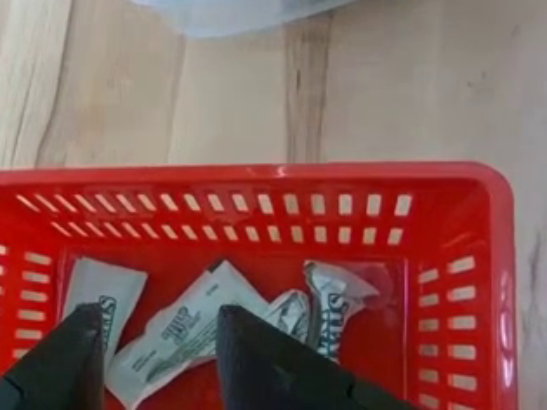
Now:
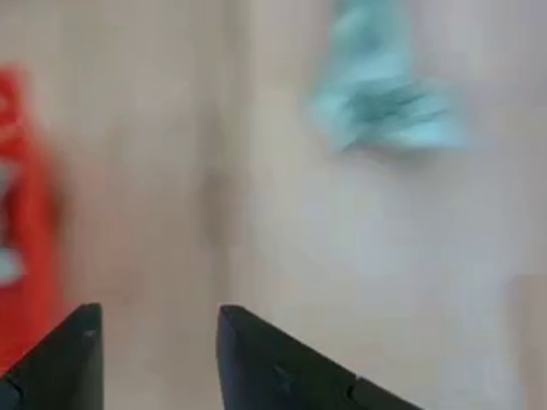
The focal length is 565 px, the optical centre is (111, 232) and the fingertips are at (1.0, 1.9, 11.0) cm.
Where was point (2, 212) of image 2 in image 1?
[345, 339]
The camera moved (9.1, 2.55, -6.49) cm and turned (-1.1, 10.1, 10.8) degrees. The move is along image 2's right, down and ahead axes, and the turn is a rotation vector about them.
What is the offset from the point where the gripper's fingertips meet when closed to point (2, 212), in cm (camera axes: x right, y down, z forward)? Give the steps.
In image 1: (345, 339)
Lens distortion: small
Without the rotation = (345, 339) rotated by (1.1, -10.1, -10.8) degrees = (249, 288)
Shift in x = 249 - 2 = 247 px
Pixels from centre = 249 - 111 = 138 px
Depth = (focal length * move right - pixels from centre * move ahead) / shift = (565 * 9.1 - 138 * (-6.49)) / 247 = (5141.5 - (-895.62)) / 247 = 6037.12 / 247 = 24.4 cm
Right of the camera = (x - centre x) * depth / focal length = (2 - 111) * 24.4 / 565 = -4.7 cm
Down from the camera = (y - centre y) * depth / focal length = (212 - 232) * 24.4 / 565 = -0.9 cm
Offset = (right, down, depth) - fingertips = (-4.7, -0.9, 24.4) - (1.0, 1.9, 11.0) = (-5.7, -2.8, 13.4) cm
Is that point where the fingertips would close? no
